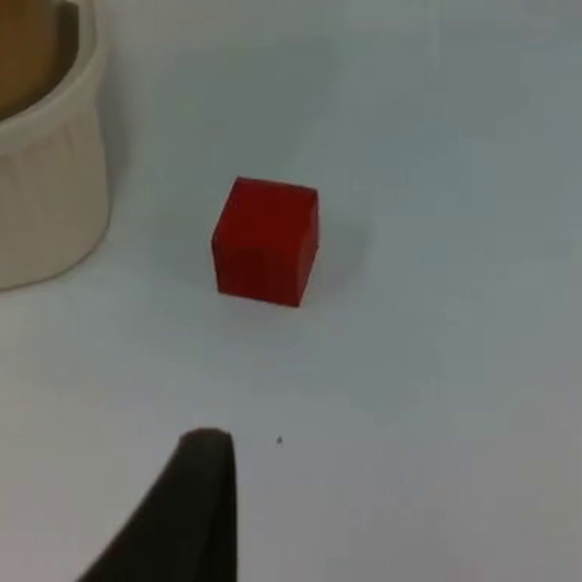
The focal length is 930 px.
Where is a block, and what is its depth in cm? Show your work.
Position in the image: (265, 242)
Edge pixels: (254, 298), (276, 183)
Span in the image = √((276 - 254)² + (298 - 183)²) = 117 px
Actual span ≈ 6.8 cm
Depth = focal length · actual span / span in the image = 930 · 6.8 / 117 = 54.1 cm
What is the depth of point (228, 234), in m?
0.509
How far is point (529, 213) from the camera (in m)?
0.576
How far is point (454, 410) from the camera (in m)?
0.488
